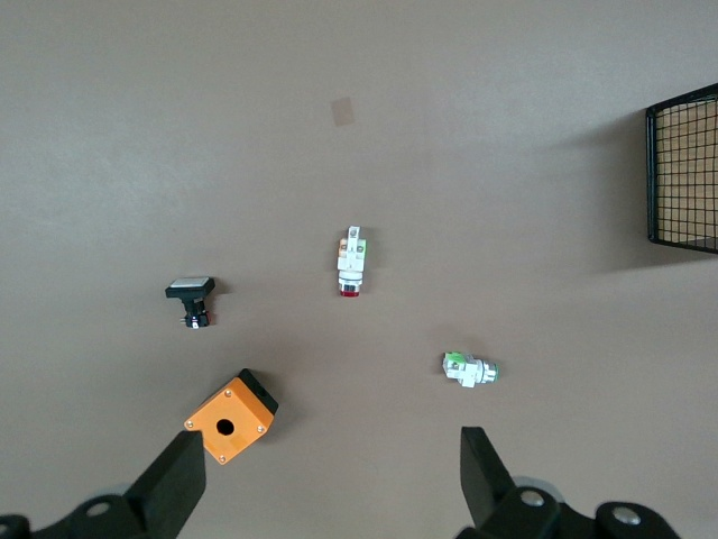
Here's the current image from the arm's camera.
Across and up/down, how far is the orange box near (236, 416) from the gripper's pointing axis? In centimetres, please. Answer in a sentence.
The alignment correction needed for the orange box near (236, 416) in the tool frame is 14.1 cm to the left and 13.7 cm down.

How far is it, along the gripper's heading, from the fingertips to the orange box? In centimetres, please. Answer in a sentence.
The forward offset of the orange box from the gripper's fingertips along the gripper's axis is 34.3 cm.

